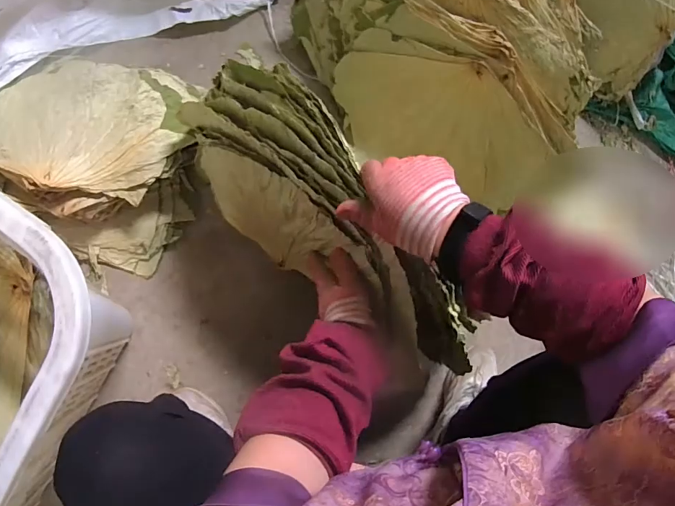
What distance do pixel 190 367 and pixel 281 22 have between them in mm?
665

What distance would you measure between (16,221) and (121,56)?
59.0cm

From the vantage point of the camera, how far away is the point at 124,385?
64.4 cm

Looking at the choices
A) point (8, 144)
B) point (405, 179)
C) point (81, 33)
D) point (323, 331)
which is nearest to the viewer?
point (405, 179)

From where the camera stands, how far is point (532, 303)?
339 mm

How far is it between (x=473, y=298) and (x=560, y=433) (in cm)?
13.8

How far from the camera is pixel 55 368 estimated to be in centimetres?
28.7

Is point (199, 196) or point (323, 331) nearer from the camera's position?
point (323, 331)

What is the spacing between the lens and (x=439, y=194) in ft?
1.315

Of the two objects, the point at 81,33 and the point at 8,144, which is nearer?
the point at 8,144

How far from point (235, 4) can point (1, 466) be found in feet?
2.787

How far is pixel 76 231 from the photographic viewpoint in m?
0.641

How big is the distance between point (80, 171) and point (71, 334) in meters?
0.407

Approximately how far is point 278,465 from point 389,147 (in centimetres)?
56.1

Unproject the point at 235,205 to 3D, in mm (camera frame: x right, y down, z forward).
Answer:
(-152, -70, 648)

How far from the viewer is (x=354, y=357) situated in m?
0.440

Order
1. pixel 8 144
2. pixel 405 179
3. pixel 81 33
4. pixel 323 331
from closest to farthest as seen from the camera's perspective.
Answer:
1. pixel 405 179
2. pixel 323 331
3. pixel 8 144
4. pixel 81 33

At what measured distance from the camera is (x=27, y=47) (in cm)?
64.6

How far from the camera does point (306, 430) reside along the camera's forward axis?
0.366m

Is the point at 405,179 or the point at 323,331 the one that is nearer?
the point at 405,179

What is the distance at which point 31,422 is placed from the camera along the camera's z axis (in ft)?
0.914

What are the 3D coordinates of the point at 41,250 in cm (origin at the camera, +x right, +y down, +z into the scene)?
(-23.4, 0.1, 30.0)

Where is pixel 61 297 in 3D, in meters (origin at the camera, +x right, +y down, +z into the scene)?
(-0.214, 0.038, 0.299)
